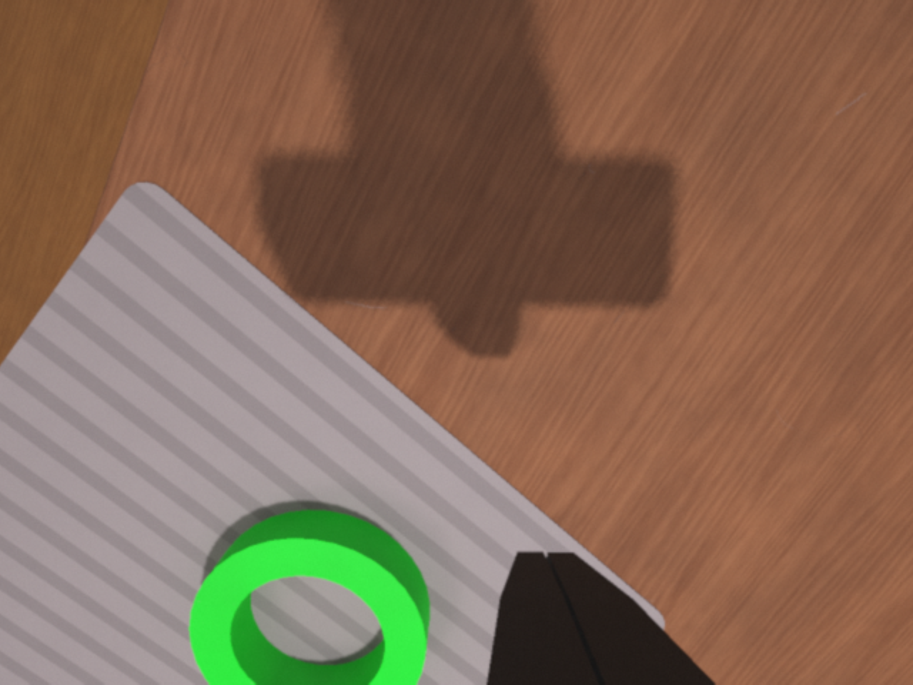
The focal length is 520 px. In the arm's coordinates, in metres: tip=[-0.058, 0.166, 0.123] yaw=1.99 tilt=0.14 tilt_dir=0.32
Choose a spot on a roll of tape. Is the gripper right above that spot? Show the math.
Roll of tape: at (318, 554)
Spot straight below the gripper: (514, 412)
Offset right in the picture ≈ -0.090 m
Offset up in the picture ≈ -0.063 m
Picture right, in the arm's axes = (cos(yaw), sin(yaw)) = (cos(1.99), sin(1.99)) = (-0.407, 0.913)
Picture up, in the arm's axes = (-sin(yaw), cos(yaw)) = (-0.913, -0.407)
Move = offset right * picture right + offset up * picture up = -0.090 * (-0.407, 0.913) + (-0.063) * (-0.913, -0.407) = (0.094, -0.057) m
Target = tip + move = (-0.058, 0.166) + (0.094, -0.057) = (0.036, 0.109) m
Length of the move = sqrt(0.094^2 + (-0.057)^2) = 0.110 m
Lined up (within 0.02 m)? 0.110 >= 0.02, so no
